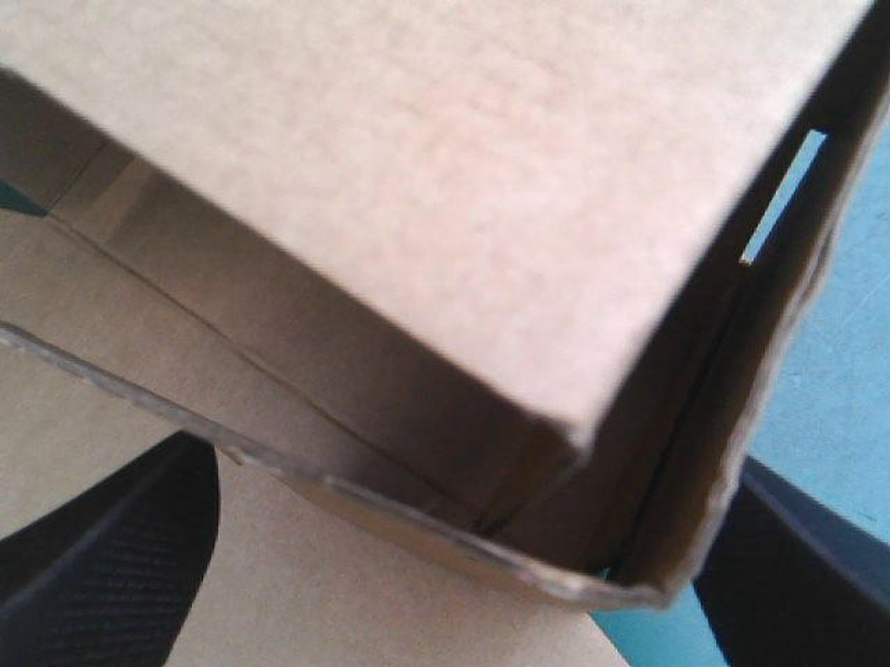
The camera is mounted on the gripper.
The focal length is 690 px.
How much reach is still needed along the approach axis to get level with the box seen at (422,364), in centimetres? 13.2 centimetres ahead.
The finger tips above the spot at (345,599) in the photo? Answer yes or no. Yes.
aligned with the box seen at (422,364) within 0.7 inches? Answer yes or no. No
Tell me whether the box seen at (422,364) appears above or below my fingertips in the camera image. In the camera image, the box seen at (422,364) is above the fingertips.
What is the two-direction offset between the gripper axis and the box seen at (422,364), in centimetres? Move the gripper 1.0 centimetres left and 4.2 centimetres down.
